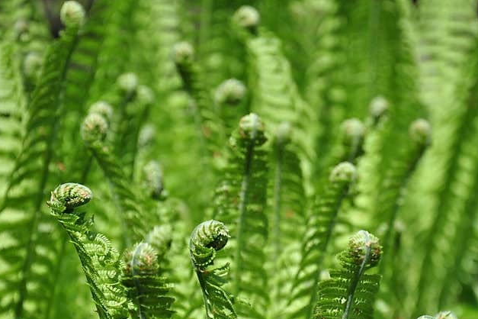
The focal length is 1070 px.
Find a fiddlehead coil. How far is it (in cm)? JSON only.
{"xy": [206, 243], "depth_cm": 85.9}
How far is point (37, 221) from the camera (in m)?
1.171
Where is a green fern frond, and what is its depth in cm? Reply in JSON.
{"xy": [94, 275], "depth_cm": 90.1}
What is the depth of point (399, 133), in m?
1.595
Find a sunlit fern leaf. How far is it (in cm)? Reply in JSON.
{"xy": [251, 253], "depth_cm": 110.1}
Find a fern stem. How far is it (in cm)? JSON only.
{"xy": [31, 234], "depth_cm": 115.7}
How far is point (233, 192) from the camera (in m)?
1.074
